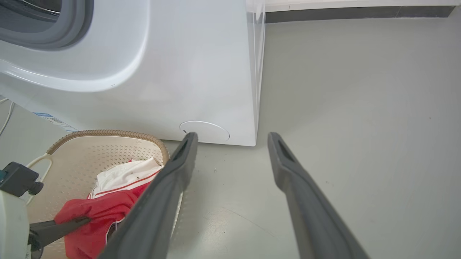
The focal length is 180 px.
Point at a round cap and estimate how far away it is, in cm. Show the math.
Position in the image: (205, 130)
Edges: (179, 128), (229, 135)
Span in pixels = √((229 - 179)² + (135 - 128)²) = 50 px
Physical span ≈ 11.4 cm
Distance from the camera = focal length · physical span / span in pixels = 180 · 11.4 / 50 = 41.0 cm
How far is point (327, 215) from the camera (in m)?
0.06
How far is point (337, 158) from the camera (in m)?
0.42
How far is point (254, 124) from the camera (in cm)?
35.7
